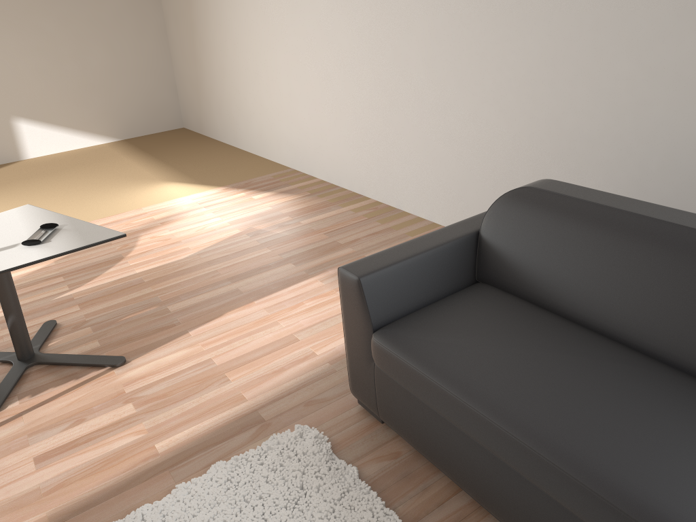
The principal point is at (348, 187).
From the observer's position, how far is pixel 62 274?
4.08 m

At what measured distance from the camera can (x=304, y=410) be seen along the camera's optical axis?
8.29 feet

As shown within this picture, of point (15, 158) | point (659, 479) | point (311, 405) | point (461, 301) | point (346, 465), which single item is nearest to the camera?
point (659, 479)

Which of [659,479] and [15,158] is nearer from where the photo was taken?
[659,479]

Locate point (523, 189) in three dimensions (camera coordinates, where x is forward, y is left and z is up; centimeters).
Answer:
(244, -71, -1)

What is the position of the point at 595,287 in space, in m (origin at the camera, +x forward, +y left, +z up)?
(2.06, -0.85, -0.35)

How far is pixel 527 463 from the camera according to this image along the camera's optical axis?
163 cm

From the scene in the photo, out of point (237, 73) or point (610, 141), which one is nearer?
point (610, 141)

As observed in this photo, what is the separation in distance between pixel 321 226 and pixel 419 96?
3.95 ft

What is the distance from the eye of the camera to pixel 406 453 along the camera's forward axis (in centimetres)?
224

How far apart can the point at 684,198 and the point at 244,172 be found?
4209 millimetres

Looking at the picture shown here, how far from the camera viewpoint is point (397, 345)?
2.10m

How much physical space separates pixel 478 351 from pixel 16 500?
1769mm

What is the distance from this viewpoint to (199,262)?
4.07 meters

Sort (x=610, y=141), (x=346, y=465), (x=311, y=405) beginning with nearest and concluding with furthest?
(x=346, y=465) → (x=311, y=405) → (x=610, y=141)

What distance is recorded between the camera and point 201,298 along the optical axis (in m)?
3.57

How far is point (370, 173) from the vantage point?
4.91 m

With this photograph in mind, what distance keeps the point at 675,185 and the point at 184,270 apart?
2.92 meters

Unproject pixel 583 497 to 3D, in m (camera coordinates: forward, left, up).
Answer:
(1.48, -0.58, -0.77)

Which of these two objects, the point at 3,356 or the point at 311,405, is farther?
the point at 3,356

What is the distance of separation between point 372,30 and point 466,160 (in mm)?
1244

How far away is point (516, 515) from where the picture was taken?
1768 millimetres

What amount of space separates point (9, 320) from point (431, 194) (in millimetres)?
2720
